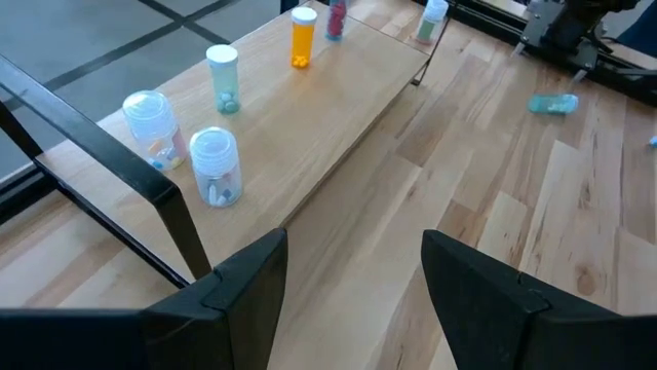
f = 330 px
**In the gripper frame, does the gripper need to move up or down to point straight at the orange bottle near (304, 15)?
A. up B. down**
A

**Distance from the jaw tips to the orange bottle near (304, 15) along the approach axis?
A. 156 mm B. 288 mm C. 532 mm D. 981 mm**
B

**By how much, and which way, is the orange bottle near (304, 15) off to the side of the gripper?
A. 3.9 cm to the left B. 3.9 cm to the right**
A

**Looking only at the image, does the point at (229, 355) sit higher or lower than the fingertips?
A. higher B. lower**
B

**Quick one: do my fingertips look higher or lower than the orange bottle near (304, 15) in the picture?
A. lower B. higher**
A

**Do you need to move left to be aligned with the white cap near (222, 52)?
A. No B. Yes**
B

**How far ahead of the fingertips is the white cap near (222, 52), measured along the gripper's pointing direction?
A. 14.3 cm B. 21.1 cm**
B

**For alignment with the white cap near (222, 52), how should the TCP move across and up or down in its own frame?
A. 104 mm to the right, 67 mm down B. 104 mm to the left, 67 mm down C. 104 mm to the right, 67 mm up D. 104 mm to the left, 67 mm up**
D

